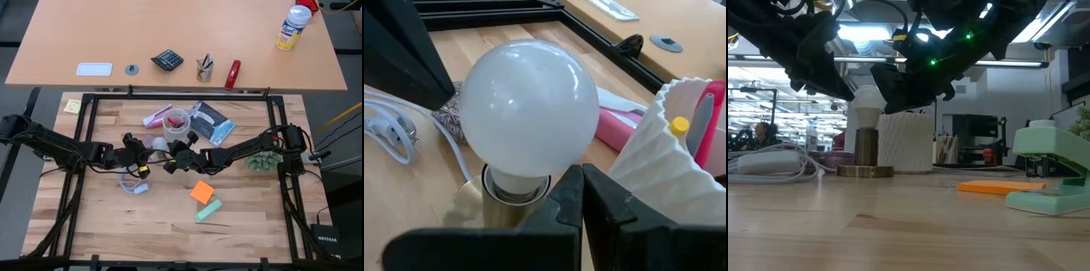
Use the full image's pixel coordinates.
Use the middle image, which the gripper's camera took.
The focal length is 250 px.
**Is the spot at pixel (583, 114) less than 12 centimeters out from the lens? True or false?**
true

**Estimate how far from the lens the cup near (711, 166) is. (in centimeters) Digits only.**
17.1

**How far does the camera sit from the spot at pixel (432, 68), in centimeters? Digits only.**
9.8

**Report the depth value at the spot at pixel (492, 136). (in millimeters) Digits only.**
86

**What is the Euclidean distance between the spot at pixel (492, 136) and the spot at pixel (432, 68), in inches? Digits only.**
1.5

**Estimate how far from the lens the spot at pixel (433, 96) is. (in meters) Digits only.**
0.098

